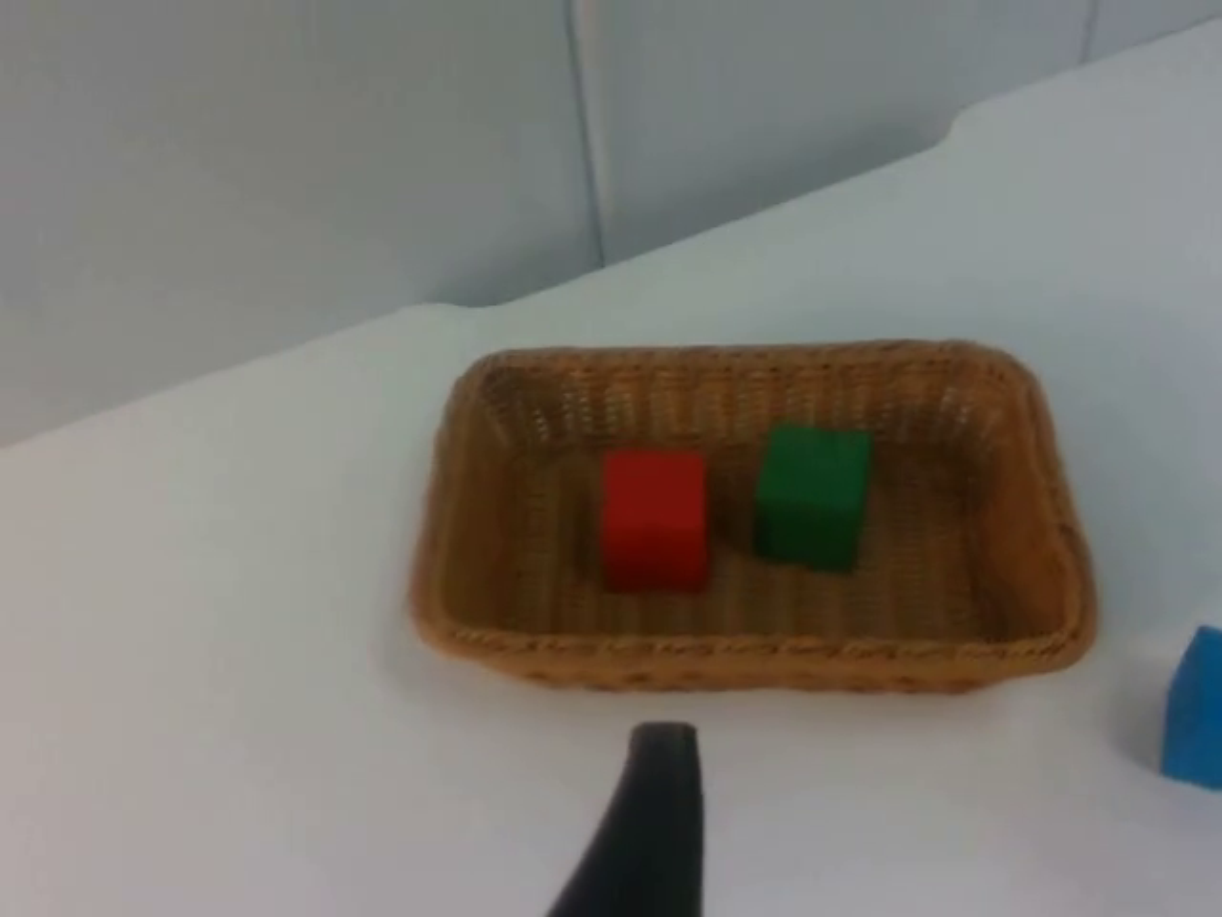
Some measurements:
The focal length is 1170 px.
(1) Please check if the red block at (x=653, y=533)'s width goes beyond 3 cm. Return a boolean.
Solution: true
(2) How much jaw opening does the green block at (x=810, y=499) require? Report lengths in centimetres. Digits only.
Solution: 4.9
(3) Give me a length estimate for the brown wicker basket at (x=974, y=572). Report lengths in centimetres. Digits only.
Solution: 28.9
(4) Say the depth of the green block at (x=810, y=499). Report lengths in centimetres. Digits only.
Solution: 53.7
